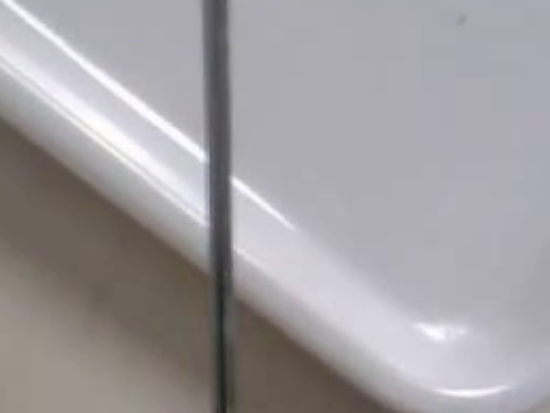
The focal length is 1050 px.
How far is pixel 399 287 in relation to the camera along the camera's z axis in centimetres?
19.1

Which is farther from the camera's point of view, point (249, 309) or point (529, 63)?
point (529, 63)

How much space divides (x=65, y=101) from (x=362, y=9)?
0.190ft

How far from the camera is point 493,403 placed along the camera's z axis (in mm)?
187

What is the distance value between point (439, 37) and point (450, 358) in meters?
0.06

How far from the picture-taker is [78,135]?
166mm

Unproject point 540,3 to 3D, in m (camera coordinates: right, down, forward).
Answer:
(0.050, -0.038, 0.206)

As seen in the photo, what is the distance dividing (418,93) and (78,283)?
7.1 centimetres

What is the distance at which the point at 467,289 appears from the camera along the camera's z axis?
7.70 inches

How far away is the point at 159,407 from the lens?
0.17 m

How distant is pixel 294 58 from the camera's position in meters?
0.19

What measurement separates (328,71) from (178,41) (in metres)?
0.03

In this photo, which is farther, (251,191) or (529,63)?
(529,63)

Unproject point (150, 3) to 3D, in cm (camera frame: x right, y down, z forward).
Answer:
(-2.1, -3.4, 17.9)

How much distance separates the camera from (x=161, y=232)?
171mm

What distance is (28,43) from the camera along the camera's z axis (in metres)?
0.17

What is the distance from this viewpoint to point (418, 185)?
0.19 metres

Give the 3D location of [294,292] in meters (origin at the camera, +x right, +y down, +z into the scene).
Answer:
(0.003, 0.014, 0.177)

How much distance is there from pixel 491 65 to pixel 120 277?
0.264 ft

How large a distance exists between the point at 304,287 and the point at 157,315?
0.03 metres
